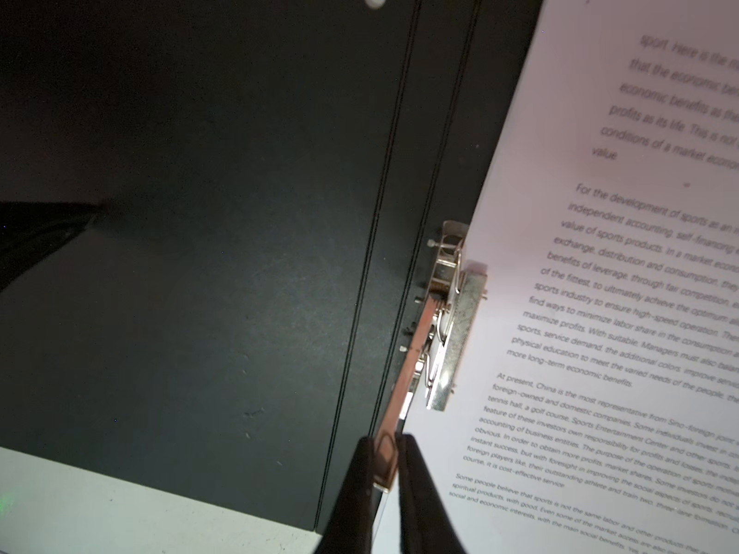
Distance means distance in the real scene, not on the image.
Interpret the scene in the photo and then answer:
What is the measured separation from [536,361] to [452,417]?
0.051 metres

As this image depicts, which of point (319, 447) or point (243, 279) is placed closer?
point (243, 279)

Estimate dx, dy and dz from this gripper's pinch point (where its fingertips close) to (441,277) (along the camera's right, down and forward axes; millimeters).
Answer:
(28, -50, 41)

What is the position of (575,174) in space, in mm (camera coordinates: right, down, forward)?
(79, -37, 115)

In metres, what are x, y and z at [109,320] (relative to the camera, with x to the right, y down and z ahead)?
(-0.136, 0.021, 0.171)

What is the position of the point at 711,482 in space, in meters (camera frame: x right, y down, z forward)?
(0.177, 0.099, 0.151)

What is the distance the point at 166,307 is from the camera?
0.163 meters

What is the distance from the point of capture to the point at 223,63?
0.121 metres

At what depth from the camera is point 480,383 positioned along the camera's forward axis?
152mm

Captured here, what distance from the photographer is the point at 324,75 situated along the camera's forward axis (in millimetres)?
117

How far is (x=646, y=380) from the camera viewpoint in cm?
13.9

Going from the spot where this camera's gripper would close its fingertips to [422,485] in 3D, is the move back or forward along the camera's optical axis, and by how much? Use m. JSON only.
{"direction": "back", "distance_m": 0.024}

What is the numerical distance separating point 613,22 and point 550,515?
0.223 m

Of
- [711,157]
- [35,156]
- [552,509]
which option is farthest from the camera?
[552,509]

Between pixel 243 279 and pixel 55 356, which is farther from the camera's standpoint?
pixel 55 356

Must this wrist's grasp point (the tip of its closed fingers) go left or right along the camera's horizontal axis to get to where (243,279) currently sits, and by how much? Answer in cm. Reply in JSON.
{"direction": "left", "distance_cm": 6.3}

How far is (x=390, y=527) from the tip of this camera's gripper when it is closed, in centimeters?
13.8

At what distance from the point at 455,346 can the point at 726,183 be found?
118 mm

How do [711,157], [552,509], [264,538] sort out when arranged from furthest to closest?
1. [264,538]
2. [552,509]
3. [711,157]

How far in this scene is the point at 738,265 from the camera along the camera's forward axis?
0.117 m

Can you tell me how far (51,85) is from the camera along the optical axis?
0.437 feet

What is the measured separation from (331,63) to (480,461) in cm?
19.3

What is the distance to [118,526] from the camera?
9.43 inches

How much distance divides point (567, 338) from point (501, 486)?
0.093 metres

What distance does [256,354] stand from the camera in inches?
6.51

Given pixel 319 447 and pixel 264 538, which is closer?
pixel 319 447

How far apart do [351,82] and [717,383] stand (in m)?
0.202
